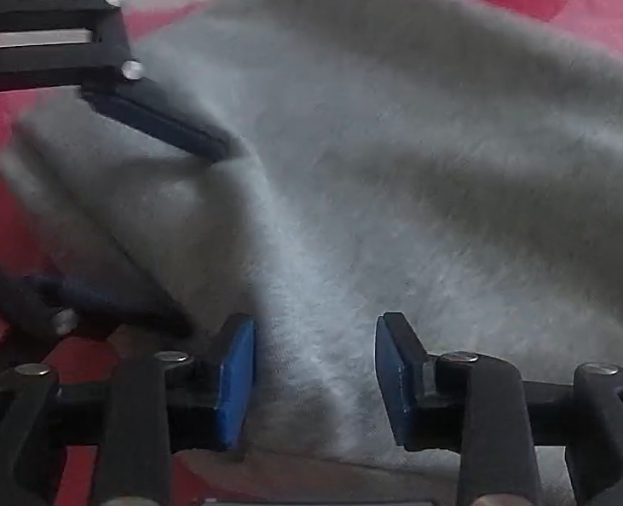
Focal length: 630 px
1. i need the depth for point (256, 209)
Approximately 22.2 cm
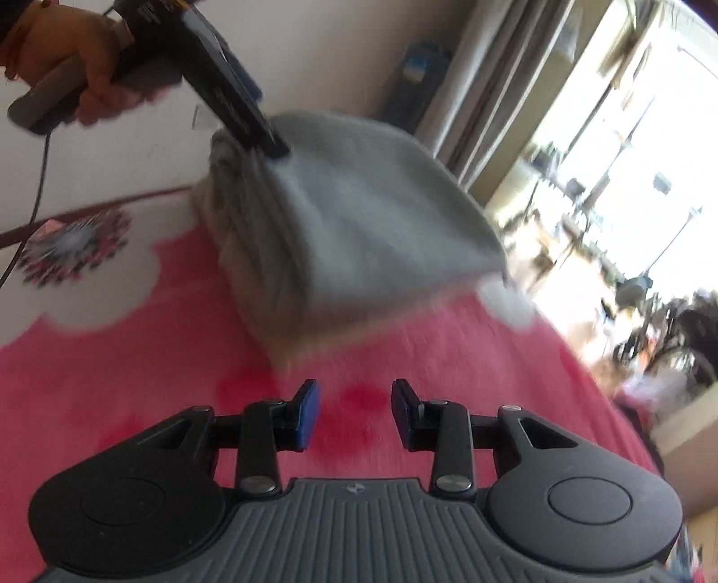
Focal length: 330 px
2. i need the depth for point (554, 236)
Approximately 222.9 cm
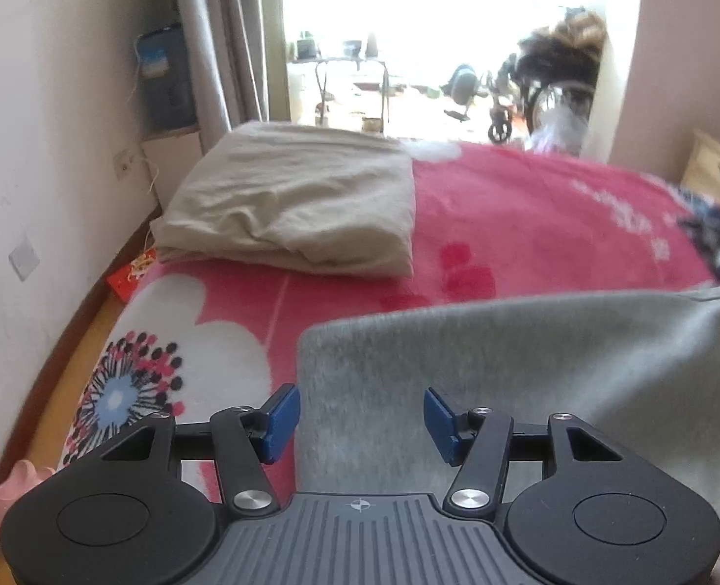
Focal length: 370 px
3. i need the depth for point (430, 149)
Approximately 50.1 cm
